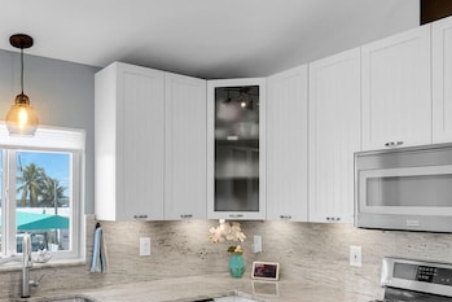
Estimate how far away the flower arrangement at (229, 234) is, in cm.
345.7
